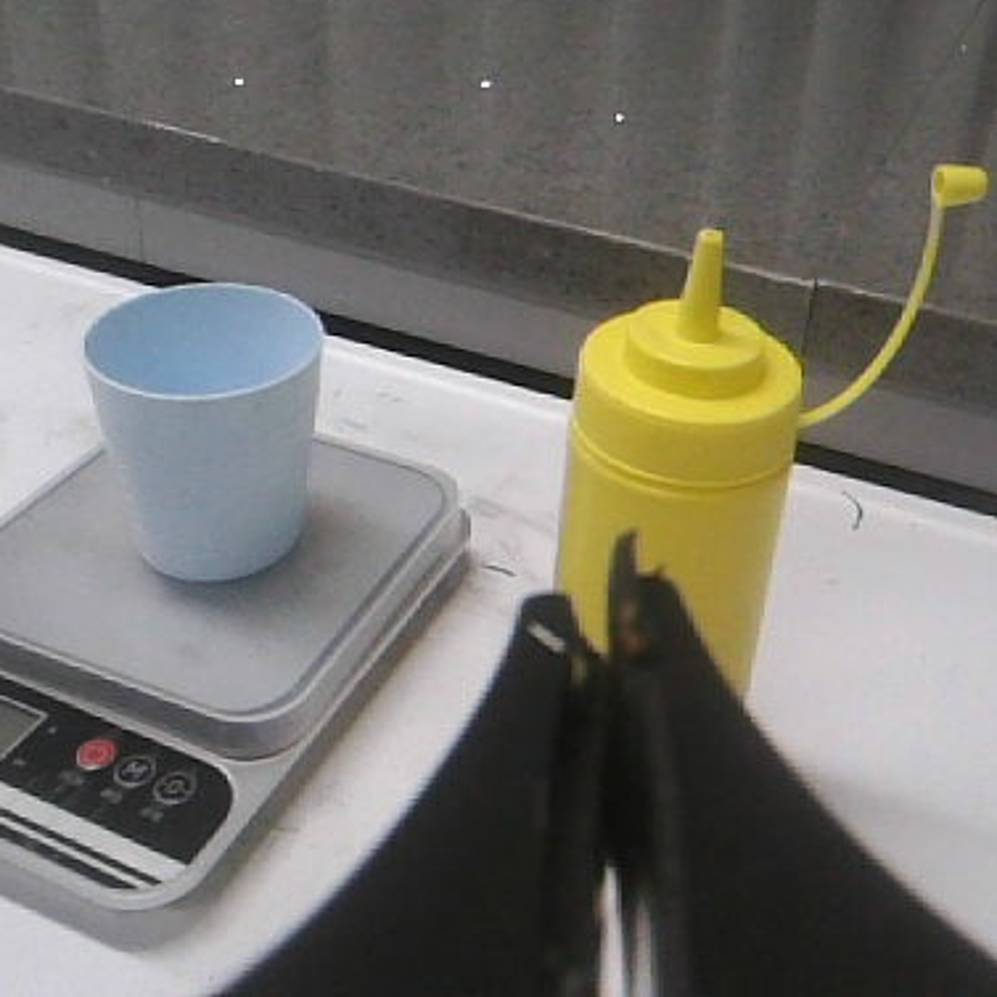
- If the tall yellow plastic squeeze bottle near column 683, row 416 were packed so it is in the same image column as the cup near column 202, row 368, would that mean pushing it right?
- no
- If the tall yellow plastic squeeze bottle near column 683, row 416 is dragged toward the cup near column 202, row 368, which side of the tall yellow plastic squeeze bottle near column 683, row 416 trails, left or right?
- right
